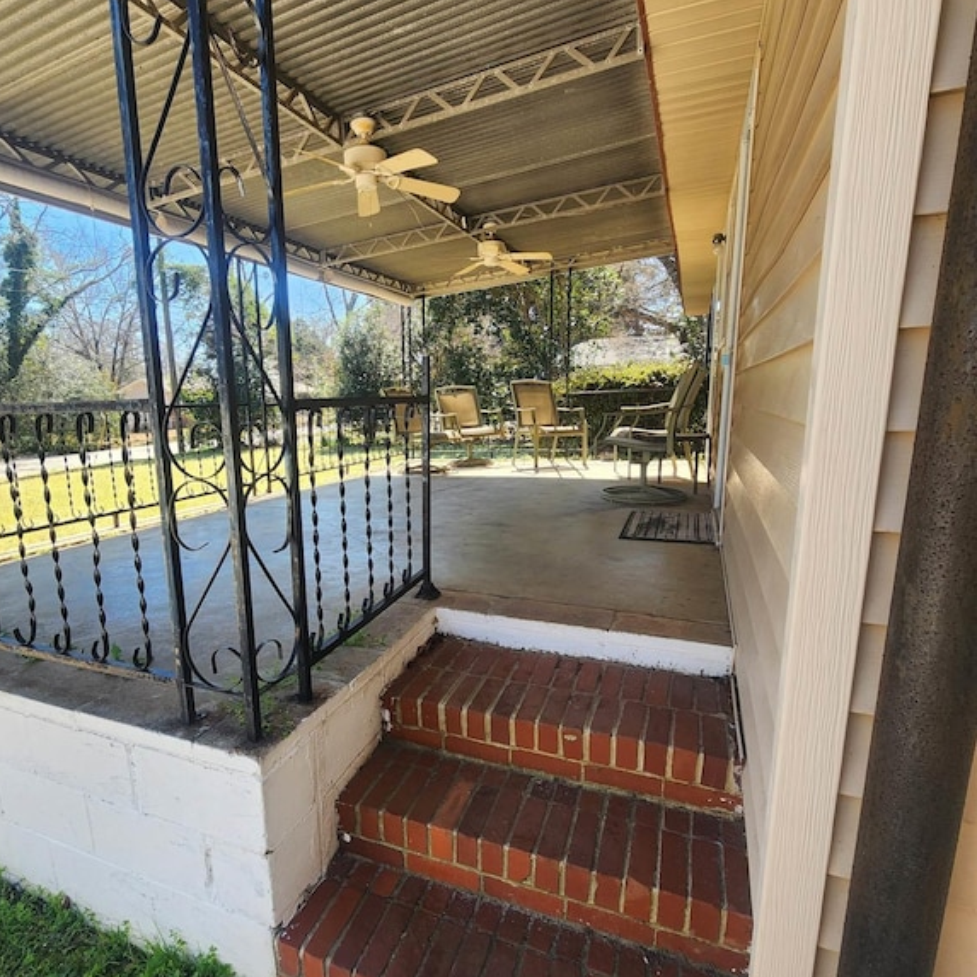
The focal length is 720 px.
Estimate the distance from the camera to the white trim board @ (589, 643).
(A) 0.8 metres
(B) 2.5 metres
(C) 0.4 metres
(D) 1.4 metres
B
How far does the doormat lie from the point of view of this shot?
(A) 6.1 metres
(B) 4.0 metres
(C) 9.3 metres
B
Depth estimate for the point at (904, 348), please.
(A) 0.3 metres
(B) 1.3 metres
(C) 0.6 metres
B
